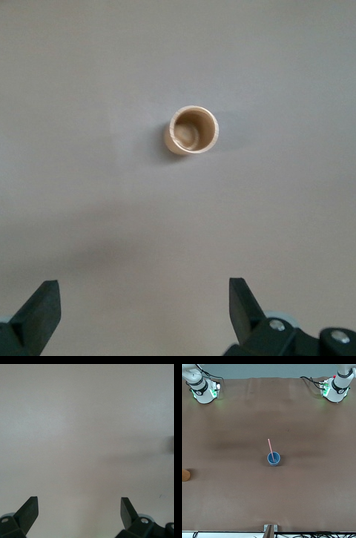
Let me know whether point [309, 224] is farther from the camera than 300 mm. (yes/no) yes
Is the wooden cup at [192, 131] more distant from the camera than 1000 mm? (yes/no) no
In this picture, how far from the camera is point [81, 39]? 571 mm
